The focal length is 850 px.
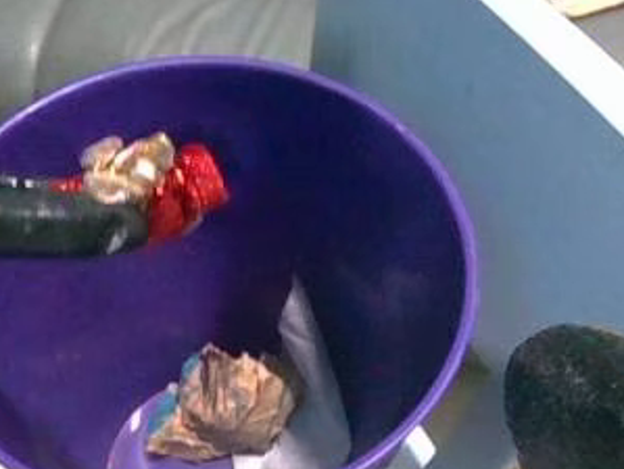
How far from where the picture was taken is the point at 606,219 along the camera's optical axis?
411mm

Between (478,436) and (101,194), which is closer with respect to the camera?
(101,194)

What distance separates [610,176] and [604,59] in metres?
0.057

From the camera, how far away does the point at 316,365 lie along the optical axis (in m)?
0.592

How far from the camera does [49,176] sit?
0.476m

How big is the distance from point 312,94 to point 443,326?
0.492ft

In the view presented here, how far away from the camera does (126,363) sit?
2.049ft

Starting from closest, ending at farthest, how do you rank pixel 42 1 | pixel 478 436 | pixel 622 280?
pixel 622 280 < pixel 478 436 < pixel 42 1

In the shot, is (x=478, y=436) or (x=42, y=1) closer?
(x=478, y=436)

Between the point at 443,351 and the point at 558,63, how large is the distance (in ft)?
0.468

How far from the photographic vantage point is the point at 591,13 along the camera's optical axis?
0.761 meters

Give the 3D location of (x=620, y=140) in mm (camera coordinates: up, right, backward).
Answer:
(39, 131, -395)

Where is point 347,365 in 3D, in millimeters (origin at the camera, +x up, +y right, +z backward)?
(-90, 23, -581)

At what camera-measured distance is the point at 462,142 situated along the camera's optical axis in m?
0.487

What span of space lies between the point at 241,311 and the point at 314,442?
109 millimetres

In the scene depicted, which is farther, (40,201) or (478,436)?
(478,436)

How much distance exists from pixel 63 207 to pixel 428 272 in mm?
205

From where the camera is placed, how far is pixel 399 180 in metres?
0.466

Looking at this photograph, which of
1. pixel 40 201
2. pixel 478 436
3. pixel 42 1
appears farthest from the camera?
pixel 42 1

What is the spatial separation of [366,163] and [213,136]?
3.89 inches

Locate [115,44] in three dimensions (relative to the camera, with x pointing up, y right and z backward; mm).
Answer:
(164, -170, -733)

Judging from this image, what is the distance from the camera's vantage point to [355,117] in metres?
0.473

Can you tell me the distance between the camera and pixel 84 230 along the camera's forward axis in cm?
32.6
